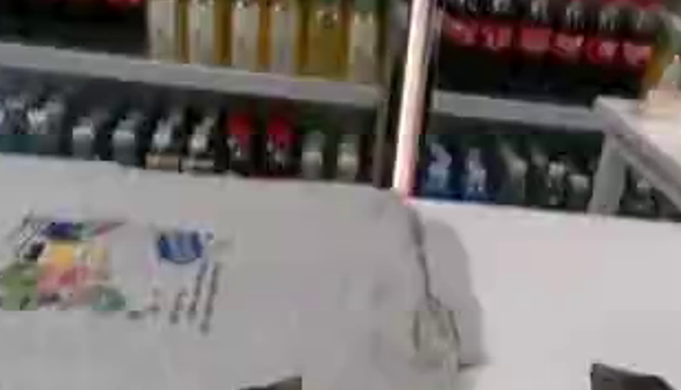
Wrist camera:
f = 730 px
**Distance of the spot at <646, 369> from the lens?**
~0.45 meters.

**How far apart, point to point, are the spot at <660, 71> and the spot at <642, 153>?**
~0.46 meters.

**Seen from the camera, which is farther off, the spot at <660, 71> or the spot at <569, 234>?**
The spot at <660, 71>.

